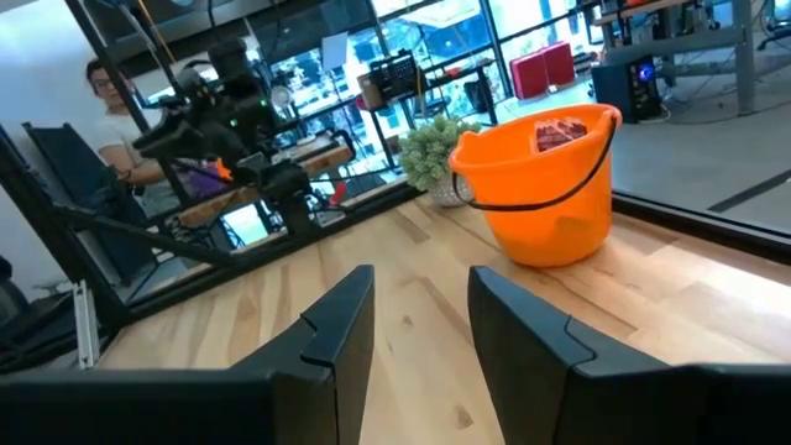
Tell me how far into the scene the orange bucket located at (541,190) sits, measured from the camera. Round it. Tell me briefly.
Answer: Around 35 cm.
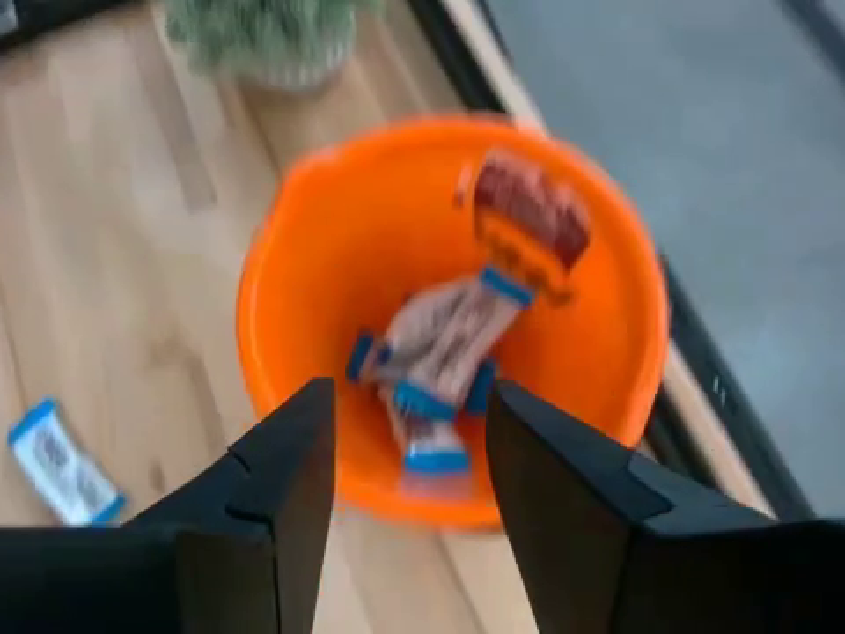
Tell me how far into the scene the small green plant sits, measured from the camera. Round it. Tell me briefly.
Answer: Around 34 cm.
